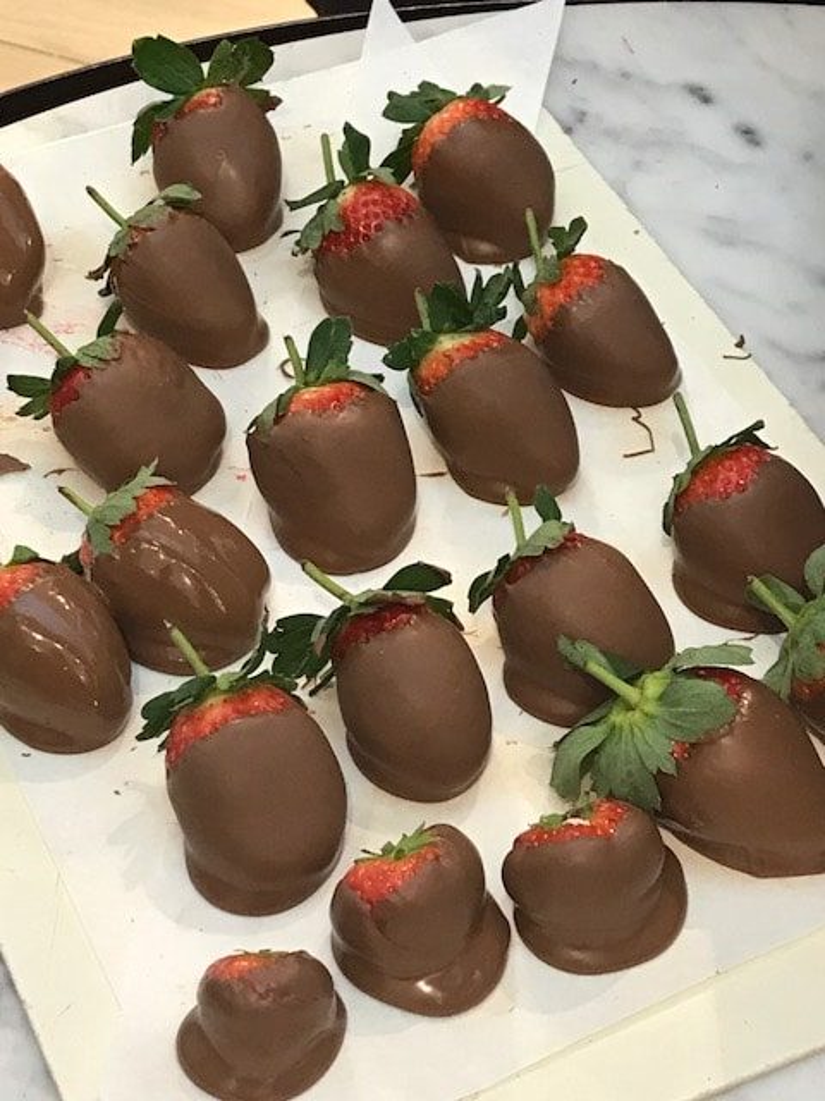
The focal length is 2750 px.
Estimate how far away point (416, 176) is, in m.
0.74
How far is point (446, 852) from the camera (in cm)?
58.6
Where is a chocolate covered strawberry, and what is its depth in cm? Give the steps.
Location: (248, 783)
Edges: (176, 628), (289, 907)
Span in pixels = √((289 - 176)² + (907 - 628)²) = 301 px
Physical span ≈ 6.6 cm
Depth = focal length · physical span / span in pixels = 2750 · 6.6 / 301 = 60.3 cm
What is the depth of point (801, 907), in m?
0.61
